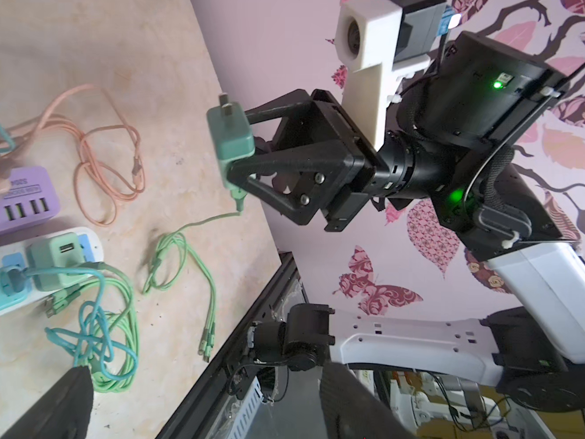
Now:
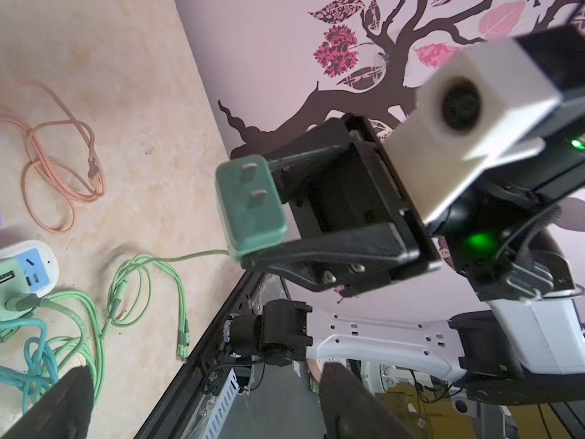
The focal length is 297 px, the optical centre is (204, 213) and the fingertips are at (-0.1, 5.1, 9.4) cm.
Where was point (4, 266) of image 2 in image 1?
[66, 238]
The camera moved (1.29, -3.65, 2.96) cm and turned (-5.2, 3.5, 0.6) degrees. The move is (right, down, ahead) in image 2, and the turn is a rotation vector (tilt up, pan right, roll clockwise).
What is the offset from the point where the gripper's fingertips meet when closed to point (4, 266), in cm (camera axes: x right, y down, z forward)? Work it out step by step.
Match in image 1: (66, 238)
Lens distortion: small
Without the rotation = (66, 238) rotated by (5.2, -3.5, -0.6) degrees = (44, 213)
Shift in y = 213 - 266 = -53 px
Pixels from centre = 213 - 213 = 0 px
Depth = (focal length · move down - pixels from centre · move ahead) / shift = (297 · (-3.65) - 0 · 2.96) / (-53) = (-1084.05 - 0) / (-53) = -1084.05 / (-53) = 20.5 cm
Right of the camera ≈ -13.9 cm
Down from the camera ≈ 3.4 cm
Offset = (right, down, depth) - fingertips = (-13.9, 3.4, 20.5) - (-0.1, 5.1, 9.4) = (-13.8, -1.7, 11.1) cm
Between the fingers? no
